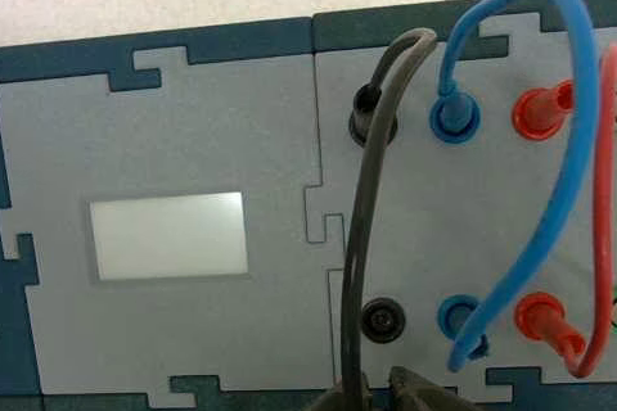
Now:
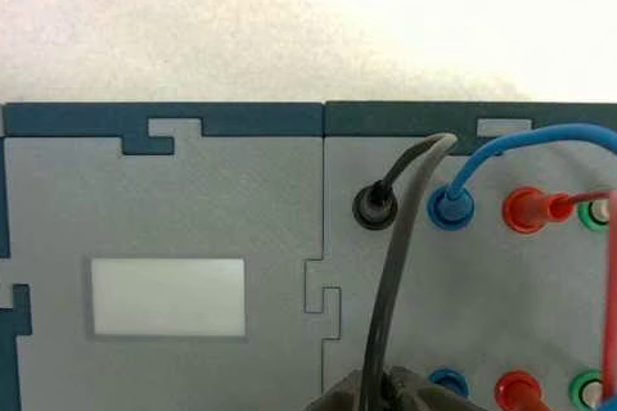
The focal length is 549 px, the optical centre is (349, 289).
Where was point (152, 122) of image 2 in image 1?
[137, 55]
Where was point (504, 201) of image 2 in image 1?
[514, 105]
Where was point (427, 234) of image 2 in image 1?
[429, 150]
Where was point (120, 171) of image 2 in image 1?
[109, 109]
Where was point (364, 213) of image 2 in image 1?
[360, 131]
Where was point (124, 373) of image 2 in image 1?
[131, 317]
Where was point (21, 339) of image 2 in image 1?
[29, 289]
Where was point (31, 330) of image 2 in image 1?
[38, 280]
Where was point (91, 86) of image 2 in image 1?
hidden
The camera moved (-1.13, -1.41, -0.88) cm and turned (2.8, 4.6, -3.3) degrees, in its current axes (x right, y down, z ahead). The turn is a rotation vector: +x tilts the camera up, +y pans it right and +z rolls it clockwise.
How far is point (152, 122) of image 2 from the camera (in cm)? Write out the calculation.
Match in image 1: (137, 55)
Lens distortion: small
Corrected for the turn = (137, 55) rotated by (-2.8, -4.6, 3.3) degrees = (103, 66)
Disparity in y = 66 - 122 = -56 px
Pixels from centre = 66 - 289 = -223 px
Depth = (focal length * move down - pixels from centre * move ahead) / disparity = (549 * (-1.41) - (-223) * (-0.88)) / (-56) = (-774.09 - 196.24) / (-56) = -970.33 / (-56) = 17.3 cm
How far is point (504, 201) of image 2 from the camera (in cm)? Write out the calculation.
Match in image 1: (514, 105)
Lens distortion: small
Corrected for the turn = (514, 105) rotated by (-2.8, -4.6, 3.3) degrees = (474, 146)
Disparity in y = 146 - 201 = -55 px
Pixels from centre = 146 - 289 = -143 px
Depth = (focal length * move down - pixels from centre * move ahead) / disparity = (549 * (-1.41) - (-143) * (-0.88)) / (-55) = (-774.09 - 125.84) / (-55) = -899.93 / (-55) = 16.4 cm
